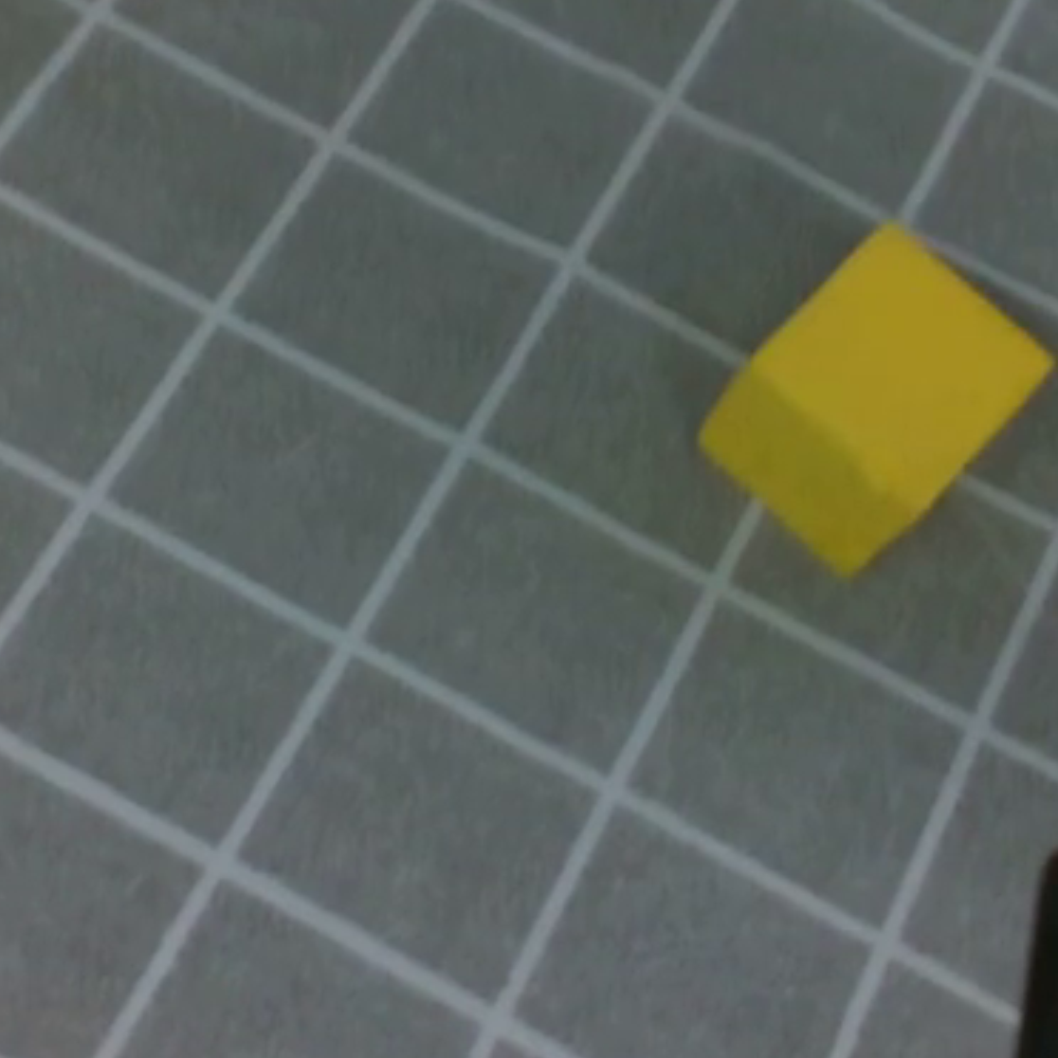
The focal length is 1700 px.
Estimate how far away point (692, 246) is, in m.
0.31
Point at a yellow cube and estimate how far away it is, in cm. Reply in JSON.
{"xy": [877, 396], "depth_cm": 26.1}
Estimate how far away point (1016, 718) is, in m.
0.28
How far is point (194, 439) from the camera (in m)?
0.28
